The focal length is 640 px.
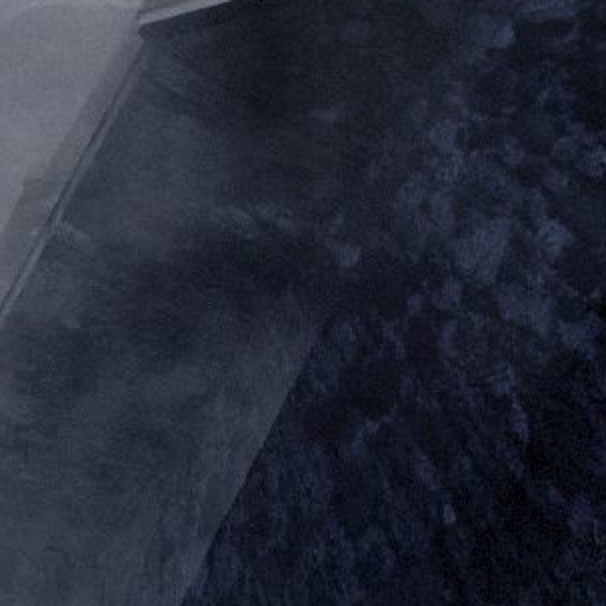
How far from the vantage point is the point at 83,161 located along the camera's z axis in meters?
3.00

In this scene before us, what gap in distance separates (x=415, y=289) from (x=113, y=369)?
1.65 metres

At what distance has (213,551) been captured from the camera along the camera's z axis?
108 inches

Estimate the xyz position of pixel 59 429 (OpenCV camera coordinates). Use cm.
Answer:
(-128, 64, 331)

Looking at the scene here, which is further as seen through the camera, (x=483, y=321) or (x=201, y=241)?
(x=201, y=241)

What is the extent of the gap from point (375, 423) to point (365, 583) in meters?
0.46

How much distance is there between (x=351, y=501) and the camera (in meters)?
2.17

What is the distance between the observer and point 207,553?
277cm

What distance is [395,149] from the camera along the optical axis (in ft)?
9.09

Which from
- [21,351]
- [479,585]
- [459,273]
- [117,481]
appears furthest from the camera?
[117,481]

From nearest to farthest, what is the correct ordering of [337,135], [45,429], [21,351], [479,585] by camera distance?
[479,585]
[337,135]
[21,351]
[45,429]

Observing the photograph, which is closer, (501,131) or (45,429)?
(501,131)

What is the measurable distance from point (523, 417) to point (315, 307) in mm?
1188

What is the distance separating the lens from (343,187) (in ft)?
9.77

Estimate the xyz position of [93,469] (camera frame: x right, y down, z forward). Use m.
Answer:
(-1.15, 0.88, 3.50)

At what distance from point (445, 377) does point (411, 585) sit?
0.56 m

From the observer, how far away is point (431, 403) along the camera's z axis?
2.05m

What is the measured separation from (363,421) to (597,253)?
0.91 m

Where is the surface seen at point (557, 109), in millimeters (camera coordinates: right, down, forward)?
(772, -616, 2062)

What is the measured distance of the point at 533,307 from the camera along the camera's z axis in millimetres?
1865

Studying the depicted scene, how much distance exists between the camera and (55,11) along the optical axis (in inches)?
349

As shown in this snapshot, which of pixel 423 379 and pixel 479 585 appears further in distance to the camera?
pixel 423 379

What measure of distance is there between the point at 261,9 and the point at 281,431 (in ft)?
5.55
